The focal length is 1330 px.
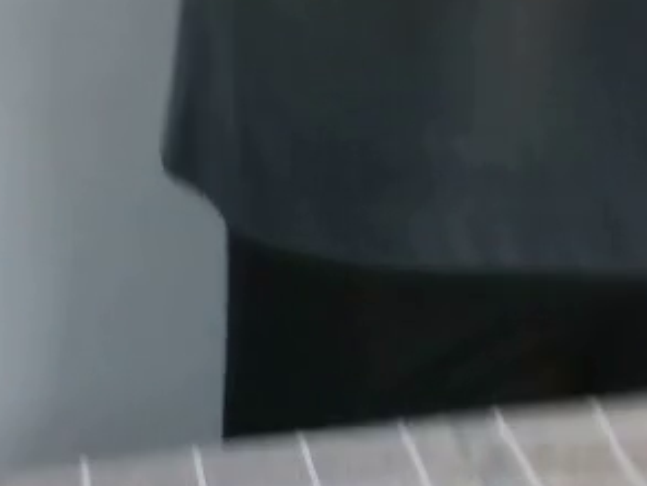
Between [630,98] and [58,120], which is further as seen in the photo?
[58,120]

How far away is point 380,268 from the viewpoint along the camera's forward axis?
0.664 m

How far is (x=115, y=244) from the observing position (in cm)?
80.1

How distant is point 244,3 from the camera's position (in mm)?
625

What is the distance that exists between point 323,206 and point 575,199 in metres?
0.120

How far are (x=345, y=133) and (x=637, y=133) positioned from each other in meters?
0.134

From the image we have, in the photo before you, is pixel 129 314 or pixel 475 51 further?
pixel 129 314

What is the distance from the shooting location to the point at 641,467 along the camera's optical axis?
597 mm

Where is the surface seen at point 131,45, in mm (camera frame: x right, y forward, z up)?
(-109, 760, 112)

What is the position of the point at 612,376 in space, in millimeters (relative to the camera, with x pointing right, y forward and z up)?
(158, 731, -73)

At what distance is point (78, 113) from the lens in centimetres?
76.8

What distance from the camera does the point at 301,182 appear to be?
0.647m

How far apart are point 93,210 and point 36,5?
0.405ft

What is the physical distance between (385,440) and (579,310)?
0.487 ft

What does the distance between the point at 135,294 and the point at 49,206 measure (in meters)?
0.077

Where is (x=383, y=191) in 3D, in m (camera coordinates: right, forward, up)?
(0.028, 0.639, 0.025)

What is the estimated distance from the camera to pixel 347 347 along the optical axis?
69.5 centimetres

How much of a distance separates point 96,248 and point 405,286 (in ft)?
0.715

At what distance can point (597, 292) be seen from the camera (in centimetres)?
69.9

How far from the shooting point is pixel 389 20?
1.988 feet

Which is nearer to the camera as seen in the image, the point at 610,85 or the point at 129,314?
the point at 610,85
